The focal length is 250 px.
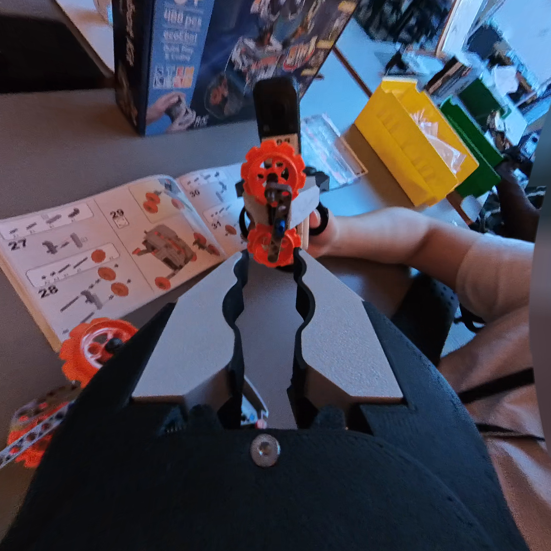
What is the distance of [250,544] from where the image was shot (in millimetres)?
39

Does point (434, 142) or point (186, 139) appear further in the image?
point (434, 142)

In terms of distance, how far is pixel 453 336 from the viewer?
533mm

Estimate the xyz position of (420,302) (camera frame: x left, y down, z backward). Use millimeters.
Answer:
(-261, 48, -451)

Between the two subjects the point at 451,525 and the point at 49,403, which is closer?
the point at 451,525

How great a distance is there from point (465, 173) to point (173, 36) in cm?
74.7

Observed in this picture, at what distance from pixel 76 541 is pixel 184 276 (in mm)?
246

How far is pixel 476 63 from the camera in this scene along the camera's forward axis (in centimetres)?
114.9

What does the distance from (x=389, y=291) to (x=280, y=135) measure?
324 mm

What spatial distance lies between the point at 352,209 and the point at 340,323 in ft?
1.473

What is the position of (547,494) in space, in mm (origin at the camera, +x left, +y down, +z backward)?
(-257, 206, -240)

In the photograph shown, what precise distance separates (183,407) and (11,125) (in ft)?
1.183

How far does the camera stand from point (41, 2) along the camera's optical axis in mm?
323

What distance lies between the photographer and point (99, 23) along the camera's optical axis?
13.84 inches

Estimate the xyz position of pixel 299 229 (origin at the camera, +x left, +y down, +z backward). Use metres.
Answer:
(-0.021, -0.039, -0.208)

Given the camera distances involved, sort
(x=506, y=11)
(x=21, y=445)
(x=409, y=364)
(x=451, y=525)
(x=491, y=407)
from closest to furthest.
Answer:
1. (x=451, y=525)
2. (x=409, y=364)
3. (x=21, y=445)
4. (x=491, y=407)
5. (x=506, y=11)

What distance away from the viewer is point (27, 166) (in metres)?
0.246

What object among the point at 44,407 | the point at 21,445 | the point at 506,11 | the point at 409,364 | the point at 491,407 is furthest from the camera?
the point at 506,11

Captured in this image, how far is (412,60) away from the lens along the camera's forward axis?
3.580ft

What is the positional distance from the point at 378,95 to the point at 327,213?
1.671 feet

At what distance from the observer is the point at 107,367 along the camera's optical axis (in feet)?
0.232

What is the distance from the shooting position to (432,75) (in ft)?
4.057

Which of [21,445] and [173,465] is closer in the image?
[173,465]
